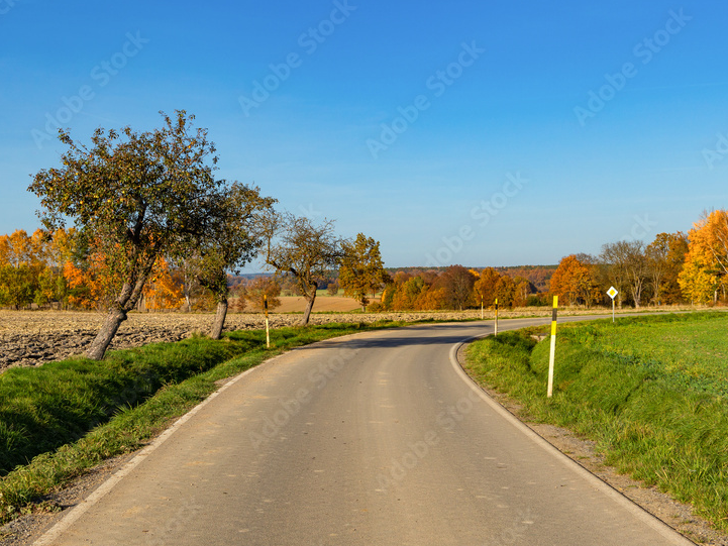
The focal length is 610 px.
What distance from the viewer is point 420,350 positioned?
23.2 m

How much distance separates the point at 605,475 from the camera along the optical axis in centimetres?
699

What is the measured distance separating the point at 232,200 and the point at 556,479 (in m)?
14.3

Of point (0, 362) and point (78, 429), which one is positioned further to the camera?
point (0, 362)

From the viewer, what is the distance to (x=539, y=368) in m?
18.0

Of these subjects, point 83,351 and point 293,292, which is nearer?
point 83,351

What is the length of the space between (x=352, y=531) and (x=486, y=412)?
20.5 feet

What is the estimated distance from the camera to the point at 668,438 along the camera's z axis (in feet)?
26.2

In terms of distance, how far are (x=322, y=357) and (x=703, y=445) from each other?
1325 centimetres

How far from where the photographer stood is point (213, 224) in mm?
18657

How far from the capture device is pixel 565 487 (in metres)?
6.44

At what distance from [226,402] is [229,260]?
9.70 metres

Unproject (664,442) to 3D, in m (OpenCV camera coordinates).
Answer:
(3.82, 2.16, 7.86)

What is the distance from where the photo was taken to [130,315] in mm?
64572

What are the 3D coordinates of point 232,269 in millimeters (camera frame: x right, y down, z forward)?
(-4619, -108, 21344)

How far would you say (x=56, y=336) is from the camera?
97.3 ft

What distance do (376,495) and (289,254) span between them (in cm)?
2606

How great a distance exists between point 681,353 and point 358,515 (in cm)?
1822

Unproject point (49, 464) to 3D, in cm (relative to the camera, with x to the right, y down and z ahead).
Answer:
(-362, 221, 702)

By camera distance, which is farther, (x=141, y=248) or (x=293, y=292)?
(x=293, y=292)

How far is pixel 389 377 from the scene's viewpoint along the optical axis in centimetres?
1510

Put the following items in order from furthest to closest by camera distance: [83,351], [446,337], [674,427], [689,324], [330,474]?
[689,324] → [446,337] → [83,351] → [674,427] → [330,474]

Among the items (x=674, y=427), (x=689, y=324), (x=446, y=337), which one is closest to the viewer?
(x=674, y=427)
